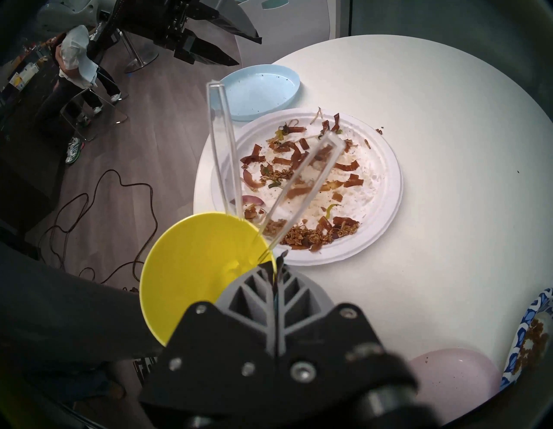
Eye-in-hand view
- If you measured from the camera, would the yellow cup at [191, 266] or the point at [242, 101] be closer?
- The yellow cup at [191, 266].
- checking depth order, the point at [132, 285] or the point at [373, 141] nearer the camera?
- The point at [373, 141].
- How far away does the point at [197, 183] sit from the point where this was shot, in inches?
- Approximately 12.9 inches.
